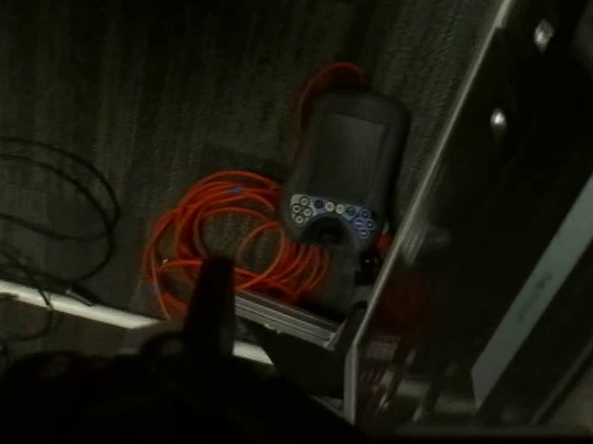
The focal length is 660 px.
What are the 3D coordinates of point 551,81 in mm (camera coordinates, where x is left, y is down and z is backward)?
(-239, -132, -619)

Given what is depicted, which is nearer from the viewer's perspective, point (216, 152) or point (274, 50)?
point (274, 50)

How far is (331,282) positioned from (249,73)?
0.44 meters

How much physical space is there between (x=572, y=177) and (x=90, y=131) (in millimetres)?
881

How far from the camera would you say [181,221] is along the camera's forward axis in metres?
1.27

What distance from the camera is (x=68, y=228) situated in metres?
1.32

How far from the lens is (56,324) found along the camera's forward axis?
1.48 meters

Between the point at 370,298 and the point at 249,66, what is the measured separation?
0.46m

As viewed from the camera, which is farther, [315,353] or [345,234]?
[315,353]

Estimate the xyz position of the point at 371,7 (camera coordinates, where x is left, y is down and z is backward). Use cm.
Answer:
(-11.6, -33.1, -100.7)

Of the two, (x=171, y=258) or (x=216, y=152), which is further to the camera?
(x=171, y=258)

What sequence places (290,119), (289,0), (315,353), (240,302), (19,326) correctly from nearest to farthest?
(289,0)
(290,119)
(240,302)
(315,353)
(19,326)

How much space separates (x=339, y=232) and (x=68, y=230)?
55.7cm

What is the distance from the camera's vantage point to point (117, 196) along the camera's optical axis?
4.148 feet

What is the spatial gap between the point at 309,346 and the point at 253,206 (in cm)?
32.4

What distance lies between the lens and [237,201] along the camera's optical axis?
1223 mm

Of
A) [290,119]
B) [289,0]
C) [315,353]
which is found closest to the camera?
[289,0]

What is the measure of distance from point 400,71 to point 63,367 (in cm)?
102.1

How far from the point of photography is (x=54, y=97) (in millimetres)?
1139

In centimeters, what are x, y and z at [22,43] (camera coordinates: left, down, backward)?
(45.5, -29.6, -108.0)

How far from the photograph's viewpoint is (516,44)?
73.7 cm

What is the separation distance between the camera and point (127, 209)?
1.28m

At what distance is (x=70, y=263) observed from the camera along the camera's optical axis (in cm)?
137.3
